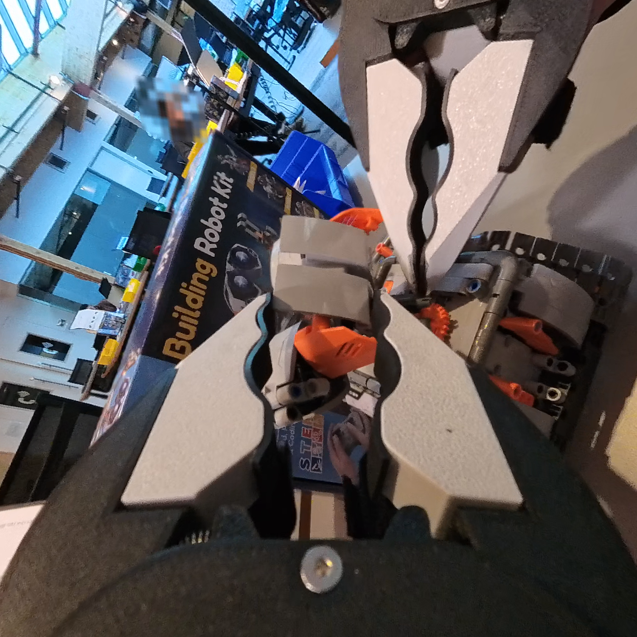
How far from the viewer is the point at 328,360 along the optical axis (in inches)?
5.59

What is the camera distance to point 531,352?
7.25 inches

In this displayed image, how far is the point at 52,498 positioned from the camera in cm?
6.2

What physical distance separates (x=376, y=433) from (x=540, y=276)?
13.8cm

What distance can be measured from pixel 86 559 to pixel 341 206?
0.45 metres

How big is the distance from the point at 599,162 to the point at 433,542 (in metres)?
0.32

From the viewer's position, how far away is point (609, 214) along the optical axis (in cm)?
23.7

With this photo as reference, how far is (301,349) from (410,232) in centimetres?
7.6

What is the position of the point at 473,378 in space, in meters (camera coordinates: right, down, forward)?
(0.041, 0.016, 0.087)

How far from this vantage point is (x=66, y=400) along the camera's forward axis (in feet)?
3.41

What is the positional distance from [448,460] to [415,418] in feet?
0.04

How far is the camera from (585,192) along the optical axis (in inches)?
10.08

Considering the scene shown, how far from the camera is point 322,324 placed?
140mm

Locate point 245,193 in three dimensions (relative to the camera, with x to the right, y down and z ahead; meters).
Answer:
(-0.072, -0.124, 0.348)

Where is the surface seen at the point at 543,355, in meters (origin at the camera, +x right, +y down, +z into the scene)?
(0.123, 0.020, 0.184)

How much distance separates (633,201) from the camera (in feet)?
0.75

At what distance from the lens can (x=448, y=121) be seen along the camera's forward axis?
138 millimetres
